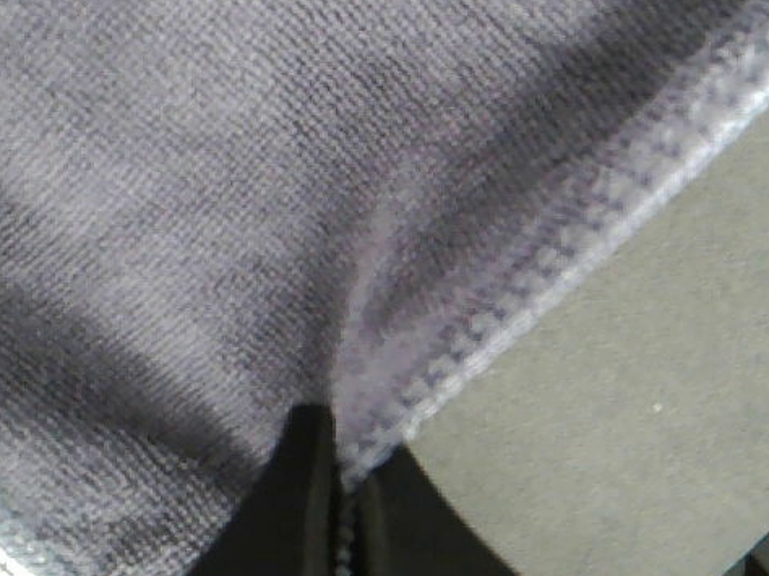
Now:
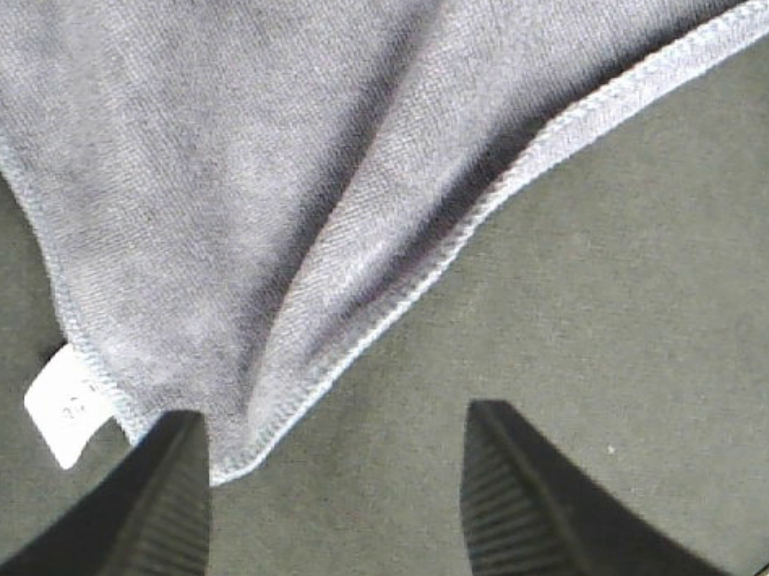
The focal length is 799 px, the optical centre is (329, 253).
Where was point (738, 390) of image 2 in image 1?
out of view
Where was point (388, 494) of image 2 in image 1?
hidden
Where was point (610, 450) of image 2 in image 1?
[657, 408]
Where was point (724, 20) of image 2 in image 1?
out of view
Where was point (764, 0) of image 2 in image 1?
out of view
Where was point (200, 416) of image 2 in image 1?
on the gripper
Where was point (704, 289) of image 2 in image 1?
out of view
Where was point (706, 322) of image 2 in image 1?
out of view
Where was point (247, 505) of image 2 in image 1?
out of view
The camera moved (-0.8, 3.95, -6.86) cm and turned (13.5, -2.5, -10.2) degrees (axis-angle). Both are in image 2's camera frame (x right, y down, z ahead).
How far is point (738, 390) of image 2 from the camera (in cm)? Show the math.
Same point in image 1: out of view, so can't triangulate
Depth ~ 25.0 cm
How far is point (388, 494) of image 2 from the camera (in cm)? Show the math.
Same point in image 1: hidden, so can't triangulate
Depth ~ 24.8 cm
